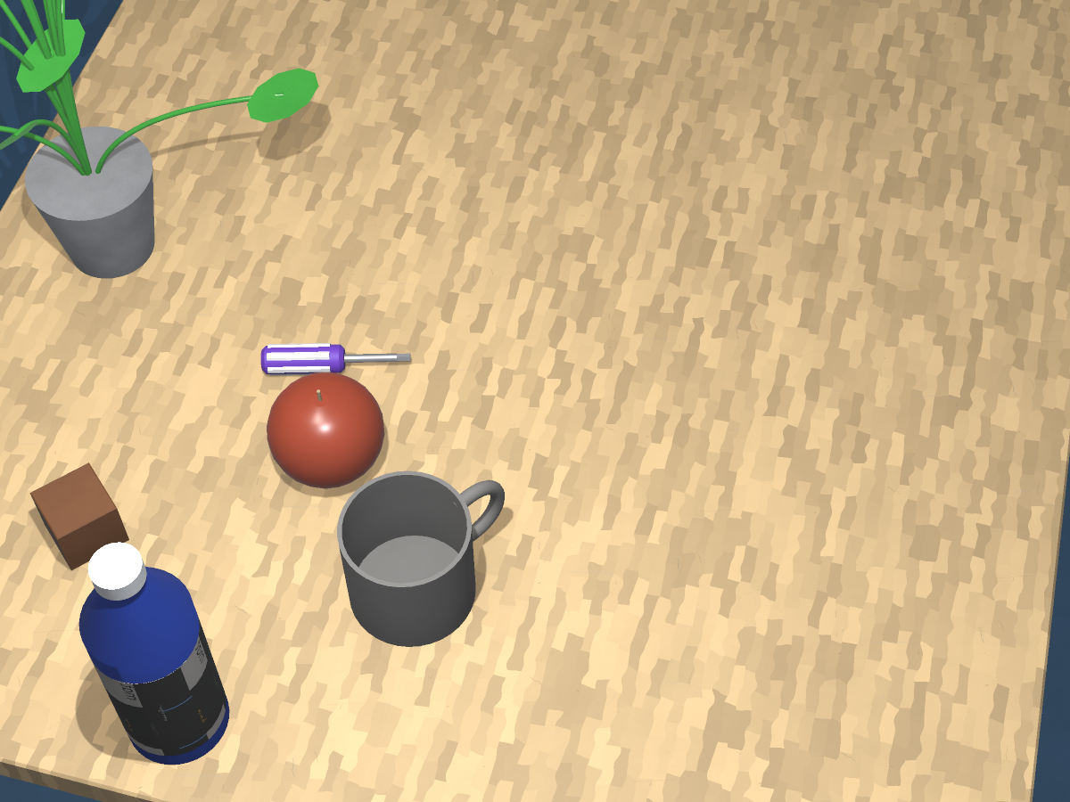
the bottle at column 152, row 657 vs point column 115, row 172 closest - the bottle at column 152, row 657
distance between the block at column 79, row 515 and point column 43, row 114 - 1.3m
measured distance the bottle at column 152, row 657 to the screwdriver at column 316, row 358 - 0.3m
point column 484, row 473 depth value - 1.2m
